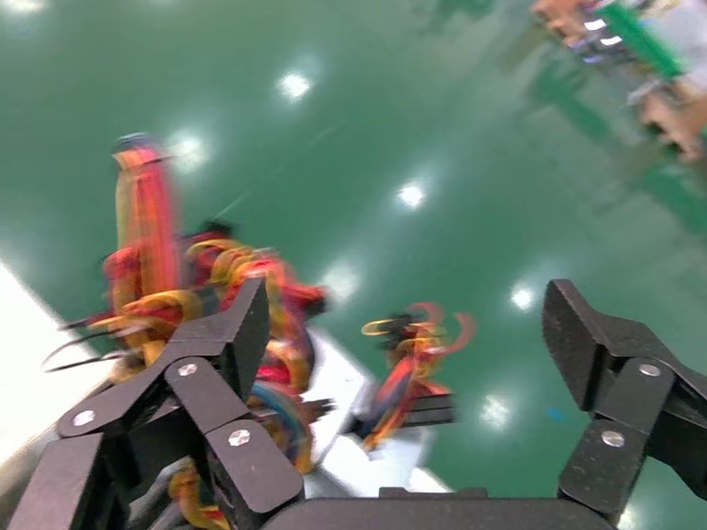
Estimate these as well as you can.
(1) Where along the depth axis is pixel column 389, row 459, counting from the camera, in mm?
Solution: 335 mm
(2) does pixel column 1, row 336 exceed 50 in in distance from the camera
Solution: no
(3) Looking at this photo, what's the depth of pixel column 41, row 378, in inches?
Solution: 21.9 in
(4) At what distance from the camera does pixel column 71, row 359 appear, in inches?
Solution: 23.0 in
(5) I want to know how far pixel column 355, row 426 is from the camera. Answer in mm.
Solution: 343 mm
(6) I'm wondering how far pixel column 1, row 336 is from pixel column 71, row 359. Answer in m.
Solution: 0.075 m
